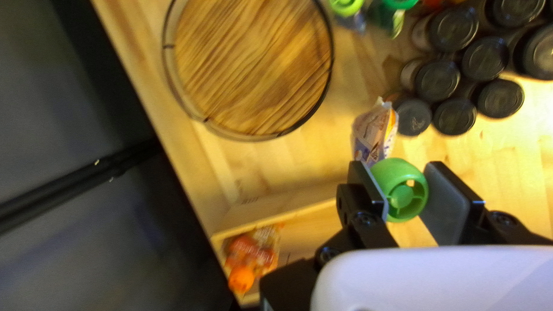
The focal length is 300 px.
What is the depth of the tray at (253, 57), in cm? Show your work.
Physical span ≈ 24.6 cm
Edge pixels: (165, 70), (332, 70)
Apparent span = 332 − 165 = 167 px
Distance = focal length × physical span / apparent span = 300 × 24.6 / 167 = 44.2 cm
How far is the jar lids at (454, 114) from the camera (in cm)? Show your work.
Physical span ≈ 4.1 cm
Edge pixels: (454, 98), (454, 135)
Apparent span = 135 − 98 = 37 px
Distance = focal length × physical span / apparent span = 300 × 4.1 / 37 = 33.2 cm
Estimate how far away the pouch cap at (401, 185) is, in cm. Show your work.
Physical span ≈ 3.1 cm
Edge pixels: (392, 157), (412, 218)
Apparent span = √((412 − 392)² + (218 − 157)²) = 64 px
Distance = focal length × physical span / apparent span = 300 × 3.1 / 64 = 14.5 cm
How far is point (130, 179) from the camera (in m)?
0.648
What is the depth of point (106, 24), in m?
0.479
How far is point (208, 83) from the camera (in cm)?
45.2
